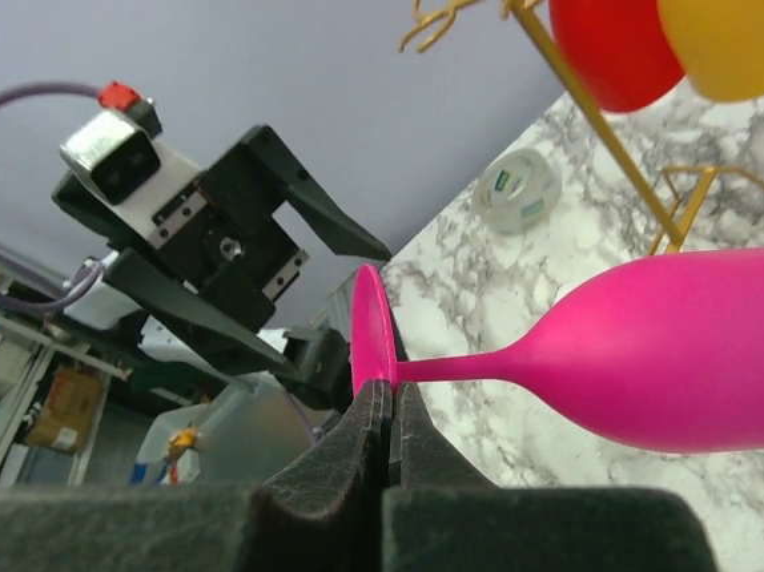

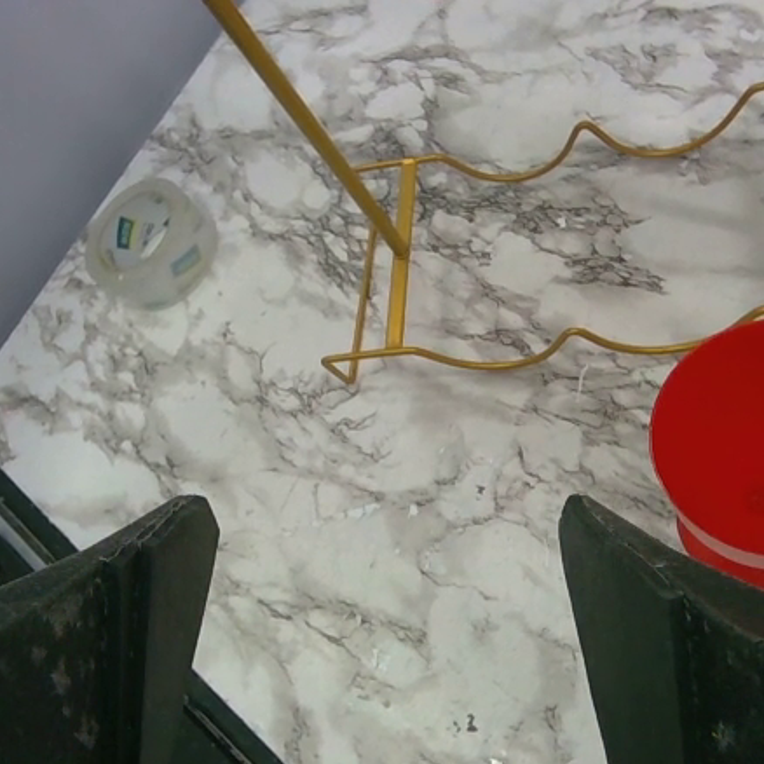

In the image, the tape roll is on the left.
